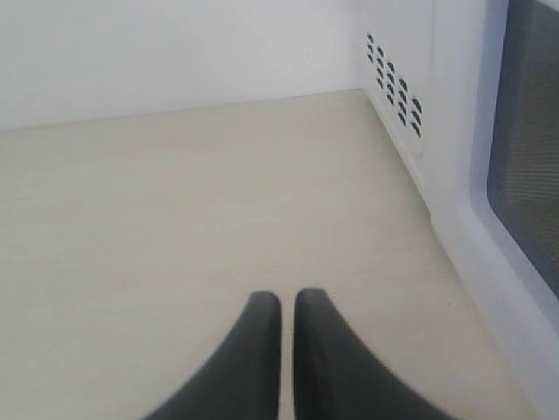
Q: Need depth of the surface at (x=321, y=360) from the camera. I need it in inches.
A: 3.4 in
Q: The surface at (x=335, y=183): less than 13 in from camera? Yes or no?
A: No
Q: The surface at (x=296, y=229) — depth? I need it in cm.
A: 45.8 cm
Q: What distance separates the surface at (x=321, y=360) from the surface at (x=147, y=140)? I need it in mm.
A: 543 mm
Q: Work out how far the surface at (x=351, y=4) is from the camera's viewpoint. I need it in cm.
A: 59.5 cm
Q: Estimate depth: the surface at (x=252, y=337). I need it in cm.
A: 9.5 cm
